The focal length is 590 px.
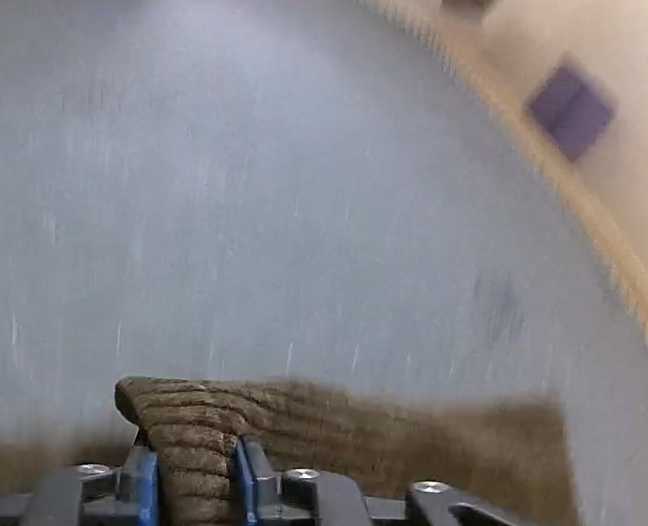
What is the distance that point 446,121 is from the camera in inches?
38.48

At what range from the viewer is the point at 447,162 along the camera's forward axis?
0.812 meters

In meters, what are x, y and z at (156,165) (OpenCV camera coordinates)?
(-0.119, -0.071, 0.399)

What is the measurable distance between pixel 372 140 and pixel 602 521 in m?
0.490

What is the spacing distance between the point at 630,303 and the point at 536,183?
1.015 feet

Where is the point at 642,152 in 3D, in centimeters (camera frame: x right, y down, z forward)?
(88.6, -30.4, 139.1)

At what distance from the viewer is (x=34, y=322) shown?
25.0 cm

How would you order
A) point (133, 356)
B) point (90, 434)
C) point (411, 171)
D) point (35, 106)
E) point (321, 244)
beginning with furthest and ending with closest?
point (411, 171)
point (321, 244)
point (35, 106)
point (133, 356)
point (90, 434)

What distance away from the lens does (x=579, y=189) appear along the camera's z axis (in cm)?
110.2

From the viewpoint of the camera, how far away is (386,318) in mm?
443

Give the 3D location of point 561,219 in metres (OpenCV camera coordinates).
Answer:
(0.460, -0.085, 1.040)

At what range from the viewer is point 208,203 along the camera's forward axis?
40.6cm

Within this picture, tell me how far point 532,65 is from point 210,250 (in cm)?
154.9

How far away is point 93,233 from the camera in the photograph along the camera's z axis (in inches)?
12.46

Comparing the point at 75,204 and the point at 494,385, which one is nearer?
the point at 75,204

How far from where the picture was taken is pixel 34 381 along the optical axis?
228 millimetres

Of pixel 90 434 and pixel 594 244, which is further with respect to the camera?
pixel 594 244

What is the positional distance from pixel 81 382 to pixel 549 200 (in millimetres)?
1025

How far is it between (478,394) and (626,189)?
1.245 meters

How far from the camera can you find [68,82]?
405 mm

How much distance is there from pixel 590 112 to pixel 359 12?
70.8 cm

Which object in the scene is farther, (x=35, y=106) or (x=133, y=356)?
(x=35, y=106)

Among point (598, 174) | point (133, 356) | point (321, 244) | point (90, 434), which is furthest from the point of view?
point (598, 174)
